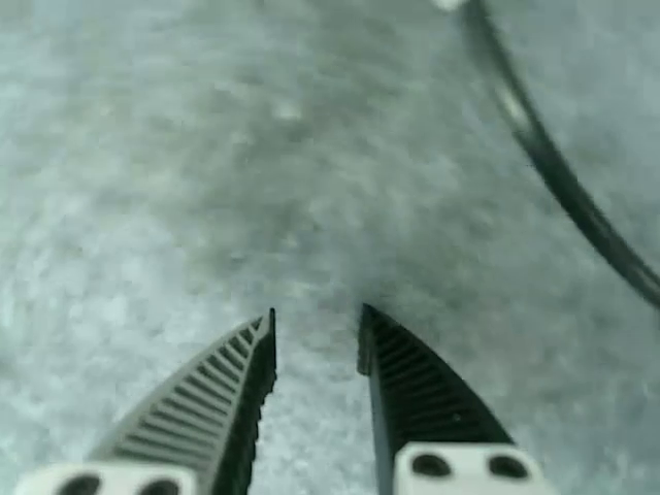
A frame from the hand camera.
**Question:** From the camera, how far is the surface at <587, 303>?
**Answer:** Estimated at 11.1 cm.

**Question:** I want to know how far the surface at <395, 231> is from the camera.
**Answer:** About 10.5 cm.

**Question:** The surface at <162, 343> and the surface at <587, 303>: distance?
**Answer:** Roughly 10.3 cm in a straight line.

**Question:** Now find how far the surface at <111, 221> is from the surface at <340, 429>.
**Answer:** Around 8.0 cm, point to point.

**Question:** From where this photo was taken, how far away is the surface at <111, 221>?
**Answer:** Maybe 10.5 cm.

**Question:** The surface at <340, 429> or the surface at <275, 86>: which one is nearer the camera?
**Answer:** That's the surface at <275, 86>.

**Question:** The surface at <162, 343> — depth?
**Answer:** That's 11.8 cm.

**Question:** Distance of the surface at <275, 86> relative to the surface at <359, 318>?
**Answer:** The distance is about 5.7 cm.

